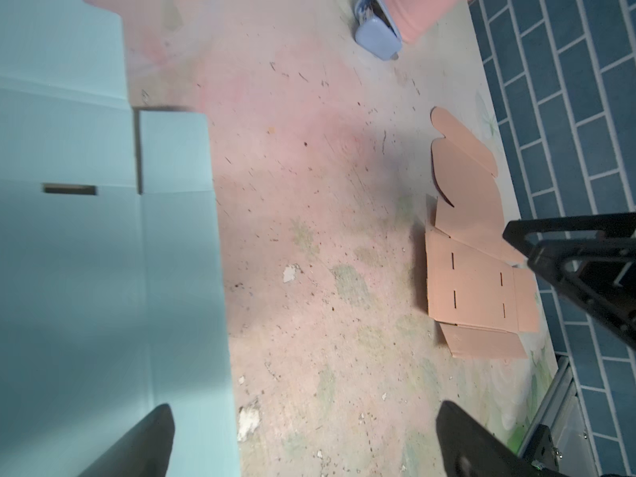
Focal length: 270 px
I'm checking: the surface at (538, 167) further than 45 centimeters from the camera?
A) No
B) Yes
B)
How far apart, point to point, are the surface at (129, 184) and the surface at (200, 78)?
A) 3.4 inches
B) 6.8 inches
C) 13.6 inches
A)
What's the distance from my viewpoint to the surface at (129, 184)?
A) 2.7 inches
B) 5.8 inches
B)
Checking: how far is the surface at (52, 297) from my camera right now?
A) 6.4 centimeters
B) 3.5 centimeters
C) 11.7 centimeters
C)
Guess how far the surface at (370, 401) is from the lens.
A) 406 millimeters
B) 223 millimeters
B)
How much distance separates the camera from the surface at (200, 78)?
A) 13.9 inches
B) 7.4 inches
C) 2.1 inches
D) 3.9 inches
B)
